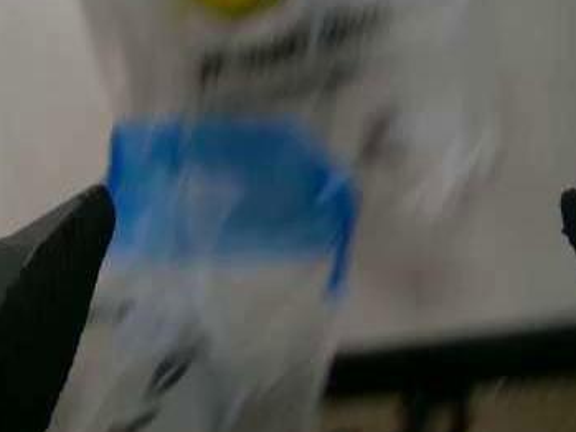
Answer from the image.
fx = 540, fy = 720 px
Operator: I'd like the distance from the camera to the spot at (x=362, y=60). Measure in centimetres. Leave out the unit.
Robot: 37.6
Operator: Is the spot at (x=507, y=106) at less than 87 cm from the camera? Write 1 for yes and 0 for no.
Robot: 1
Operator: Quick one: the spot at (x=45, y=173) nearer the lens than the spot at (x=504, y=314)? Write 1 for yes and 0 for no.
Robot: 0
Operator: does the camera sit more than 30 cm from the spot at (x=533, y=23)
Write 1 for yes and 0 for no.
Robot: 1
